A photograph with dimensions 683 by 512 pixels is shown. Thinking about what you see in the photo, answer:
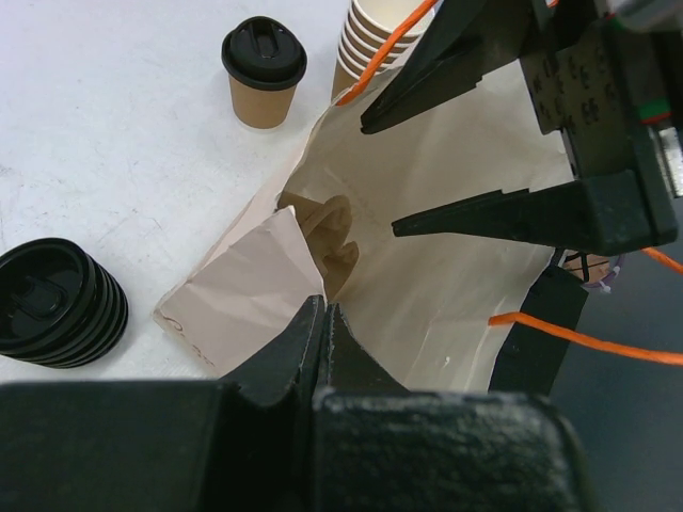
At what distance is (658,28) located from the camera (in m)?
0.10

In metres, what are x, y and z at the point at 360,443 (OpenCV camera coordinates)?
(0.002, 0.013, 0.031)

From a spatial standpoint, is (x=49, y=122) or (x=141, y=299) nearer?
(x=141, y=299)

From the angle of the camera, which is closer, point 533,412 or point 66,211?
point 533,412

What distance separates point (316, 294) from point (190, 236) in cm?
32.2

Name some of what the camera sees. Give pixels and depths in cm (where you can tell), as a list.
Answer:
- white paper bag (448, 289)
- takeout coffee (264, 75): 41.8 cm

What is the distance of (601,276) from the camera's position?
544 mm

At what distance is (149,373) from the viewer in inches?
14.69

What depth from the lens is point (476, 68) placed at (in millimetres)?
178

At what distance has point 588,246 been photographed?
12.3 cm

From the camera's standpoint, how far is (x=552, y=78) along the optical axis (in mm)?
158

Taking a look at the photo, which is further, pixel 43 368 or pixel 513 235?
pixel 43 368

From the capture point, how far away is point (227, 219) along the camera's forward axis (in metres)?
0.45

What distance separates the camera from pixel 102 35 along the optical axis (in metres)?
0.51

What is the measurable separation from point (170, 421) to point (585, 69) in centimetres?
14.9

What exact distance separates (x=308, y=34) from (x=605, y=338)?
569 millimetres

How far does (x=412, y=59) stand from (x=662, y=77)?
0.305 ft

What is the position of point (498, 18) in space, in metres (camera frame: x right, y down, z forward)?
(0.057, -0.086, 0.148)
